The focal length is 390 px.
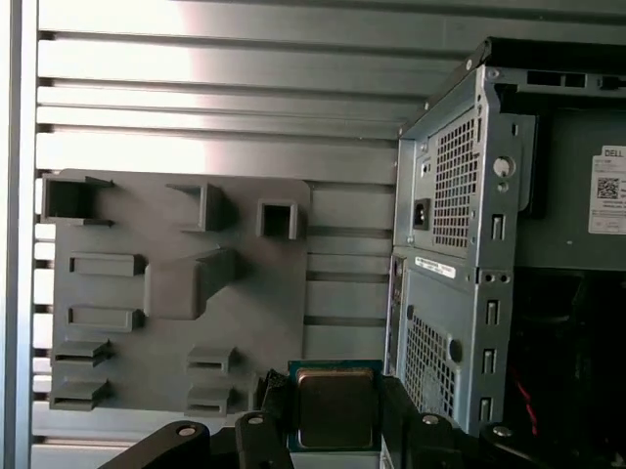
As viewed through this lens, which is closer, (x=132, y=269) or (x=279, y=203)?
(x=279, y=203)

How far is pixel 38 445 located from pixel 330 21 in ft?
1.501

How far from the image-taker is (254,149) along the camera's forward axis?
338 mm

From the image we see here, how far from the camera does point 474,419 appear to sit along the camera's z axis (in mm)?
172

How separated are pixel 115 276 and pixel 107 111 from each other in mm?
144

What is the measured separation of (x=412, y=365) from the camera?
0.261m

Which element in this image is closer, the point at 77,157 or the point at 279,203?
the point at 279,203

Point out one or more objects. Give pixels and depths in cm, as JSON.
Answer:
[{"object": "cpu", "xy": [336, 407], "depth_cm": 14.4}, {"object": "grey fixture tray", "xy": [245, 314], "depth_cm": 33.7}]

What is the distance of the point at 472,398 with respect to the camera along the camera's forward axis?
17.2 centimetres

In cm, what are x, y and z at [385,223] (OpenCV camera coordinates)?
(6.4, -1.4, 34.2)

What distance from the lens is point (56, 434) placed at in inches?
13.54

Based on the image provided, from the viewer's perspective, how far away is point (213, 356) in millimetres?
316

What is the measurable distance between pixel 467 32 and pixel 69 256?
39.2cm

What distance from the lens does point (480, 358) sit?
0.171 meters

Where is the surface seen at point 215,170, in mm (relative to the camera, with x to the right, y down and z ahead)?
(-85, -60, 338)

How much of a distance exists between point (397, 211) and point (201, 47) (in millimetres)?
223

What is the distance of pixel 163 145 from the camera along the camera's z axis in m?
0.336
